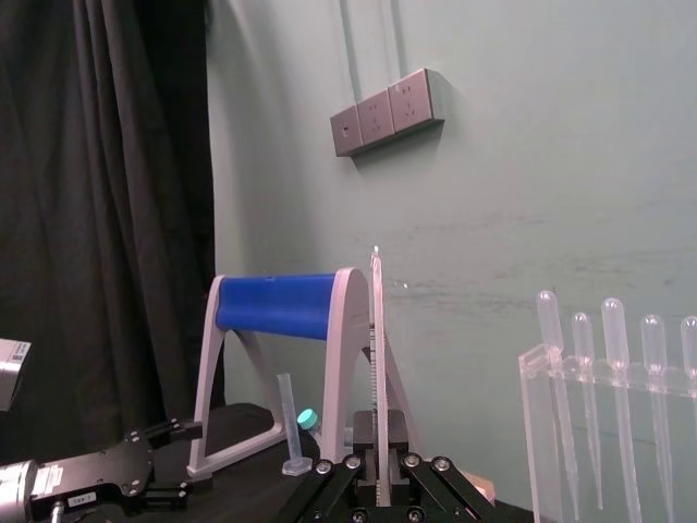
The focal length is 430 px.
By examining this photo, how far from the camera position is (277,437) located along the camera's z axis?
0.68 m

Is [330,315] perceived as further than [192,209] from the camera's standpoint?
No

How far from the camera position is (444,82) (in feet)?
2.42

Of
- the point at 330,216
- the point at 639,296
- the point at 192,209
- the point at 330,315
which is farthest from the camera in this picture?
the point at 192,209

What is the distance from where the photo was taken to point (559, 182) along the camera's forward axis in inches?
24.51

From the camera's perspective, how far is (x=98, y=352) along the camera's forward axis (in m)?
1.09

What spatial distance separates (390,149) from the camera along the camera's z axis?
852 mm

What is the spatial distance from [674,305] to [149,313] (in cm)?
95.6

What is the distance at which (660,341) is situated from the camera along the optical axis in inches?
11.55

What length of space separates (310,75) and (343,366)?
31.71 inches

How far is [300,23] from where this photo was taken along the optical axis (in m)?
0.99

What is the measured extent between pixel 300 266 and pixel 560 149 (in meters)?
0.70

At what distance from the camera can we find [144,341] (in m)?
1.04

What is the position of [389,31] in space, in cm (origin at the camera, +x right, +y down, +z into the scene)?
(6.9, -44.8, 80.4)

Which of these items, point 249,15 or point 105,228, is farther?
point 249,15

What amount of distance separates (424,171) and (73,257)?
90.7cm

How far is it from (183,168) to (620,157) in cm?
108.2

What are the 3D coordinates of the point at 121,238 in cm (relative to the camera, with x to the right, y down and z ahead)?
(-55.9, -7.4, 103.0)

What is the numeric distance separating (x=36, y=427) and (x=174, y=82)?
987 mm

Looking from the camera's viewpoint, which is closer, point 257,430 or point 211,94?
point 257,430

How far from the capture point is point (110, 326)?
1029mm

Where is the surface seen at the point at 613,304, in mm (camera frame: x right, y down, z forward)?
(190, 26, 309)

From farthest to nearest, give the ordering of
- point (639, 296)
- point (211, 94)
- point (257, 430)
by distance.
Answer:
point (211, 94) > point (257, 430) > point (639, 296)
